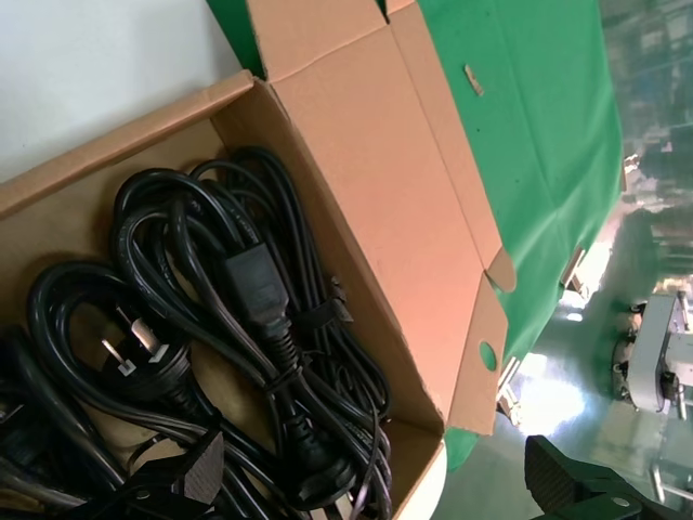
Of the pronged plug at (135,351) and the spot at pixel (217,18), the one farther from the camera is the spot at pixel (217,18).
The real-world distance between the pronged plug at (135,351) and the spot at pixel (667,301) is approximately 3.5 m.
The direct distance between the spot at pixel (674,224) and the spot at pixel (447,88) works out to 4.6 m.
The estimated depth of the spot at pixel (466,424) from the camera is 0.3 m.
